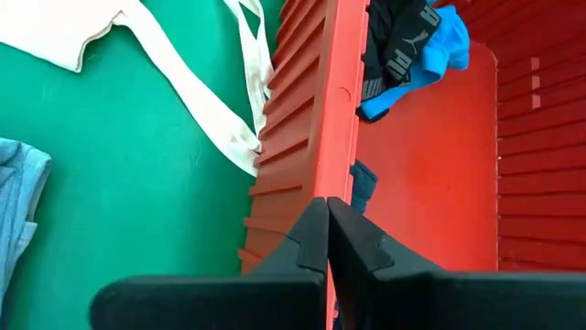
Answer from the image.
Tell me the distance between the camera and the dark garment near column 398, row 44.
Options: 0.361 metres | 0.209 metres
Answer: 0.361 metres
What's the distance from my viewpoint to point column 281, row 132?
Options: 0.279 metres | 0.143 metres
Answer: 0.279 metres
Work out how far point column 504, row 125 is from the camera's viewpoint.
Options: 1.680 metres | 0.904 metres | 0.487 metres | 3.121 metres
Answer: 0.487 metres
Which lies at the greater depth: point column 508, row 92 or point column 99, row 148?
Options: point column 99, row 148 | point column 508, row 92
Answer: point column 508, row 92
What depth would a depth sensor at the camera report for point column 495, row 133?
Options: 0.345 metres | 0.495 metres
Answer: 0.495 metres
